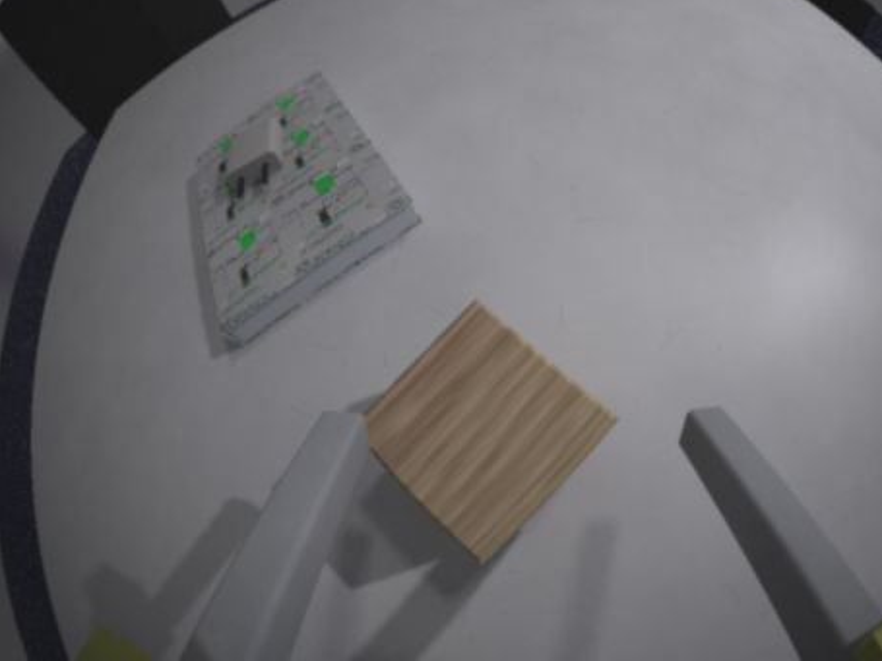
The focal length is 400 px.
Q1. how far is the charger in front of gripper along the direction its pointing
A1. 13.6 centimetres

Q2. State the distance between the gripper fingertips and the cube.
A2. 1.6 centimetres

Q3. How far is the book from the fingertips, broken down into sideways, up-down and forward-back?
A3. 11.6 centimetres to the left; 4.7 centimetres up; 12.1 centimetres forward

